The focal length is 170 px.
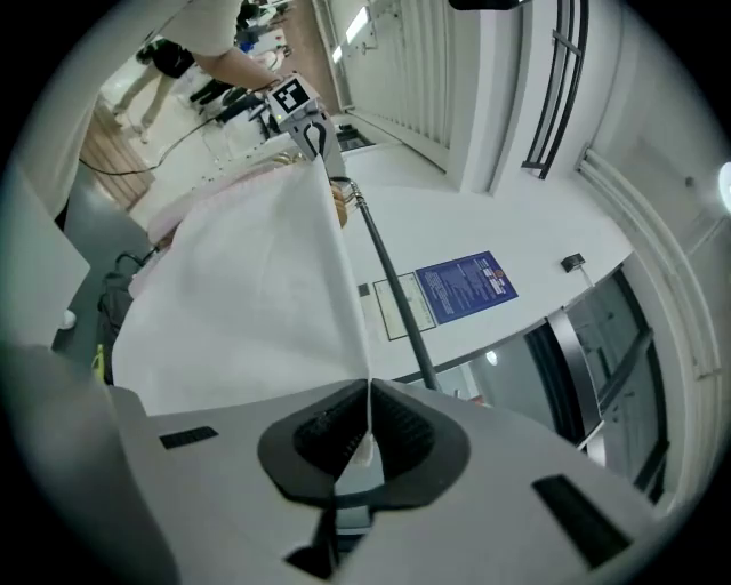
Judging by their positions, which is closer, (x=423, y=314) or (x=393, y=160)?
(x=423, y=314)

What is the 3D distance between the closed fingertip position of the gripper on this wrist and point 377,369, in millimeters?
605

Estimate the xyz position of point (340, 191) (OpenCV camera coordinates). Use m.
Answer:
(-0.115, -0.399, 0.600)

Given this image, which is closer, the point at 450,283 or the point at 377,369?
the point at 377,369

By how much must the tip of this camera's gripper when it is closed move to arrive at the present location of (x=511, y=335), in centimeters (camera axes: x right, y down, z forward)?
(64.1, 12.8, 54.2)

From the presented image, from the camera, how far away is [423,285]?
0.803 meters

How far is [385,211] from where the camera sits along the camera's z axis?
110.3 centimetres

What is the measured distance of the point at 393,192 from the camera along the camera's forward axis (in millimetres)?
1216

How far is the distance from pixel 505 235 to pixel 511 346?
2.445ft

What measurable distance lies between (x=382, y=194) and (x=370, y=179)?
0.966 feet

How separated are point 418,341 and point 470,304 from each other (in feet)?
1.862

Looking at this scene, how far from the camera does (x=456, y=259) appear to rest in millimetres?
845

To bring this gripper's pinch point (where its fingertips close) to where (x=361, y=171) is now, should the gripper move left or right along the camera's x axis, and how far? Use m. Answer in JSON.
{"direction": "left", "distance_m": 0.083}

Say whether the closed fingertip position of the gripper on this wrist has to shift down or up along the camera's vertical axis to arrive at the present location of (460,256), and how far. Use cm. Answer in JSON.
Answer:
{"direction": "up", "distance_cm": 26.1}

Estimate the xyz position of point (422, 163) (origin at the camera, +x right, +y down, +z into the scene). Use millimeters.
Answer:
(507, -1305, 1439)

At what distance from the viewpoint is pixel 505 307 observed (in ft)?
2.283

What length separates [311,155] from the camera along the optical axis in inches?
12.24

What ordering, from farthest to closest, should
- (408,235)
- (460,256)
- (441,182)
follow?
(441,182)
(408,235)
(460,256)

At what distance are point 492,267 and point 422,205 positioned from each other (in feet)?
2.101

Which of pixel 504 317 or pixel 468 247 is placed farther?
pixel 468 247

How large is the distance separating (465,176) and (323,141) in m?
1.207

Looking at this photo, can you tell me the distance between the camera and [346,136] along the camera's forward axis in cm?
333.3

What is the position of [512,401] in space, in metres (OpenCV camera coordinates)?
(0.919, 0.692, 0.832)

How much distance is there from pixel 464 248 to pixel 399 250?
1.203 feet

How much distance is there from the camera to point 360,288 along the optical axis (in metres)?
0.838

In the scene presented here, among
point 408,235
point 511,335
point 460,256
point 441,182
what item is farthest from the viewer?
point 441,182

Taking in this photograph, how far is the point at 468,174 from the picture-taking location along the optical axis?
101.8cm
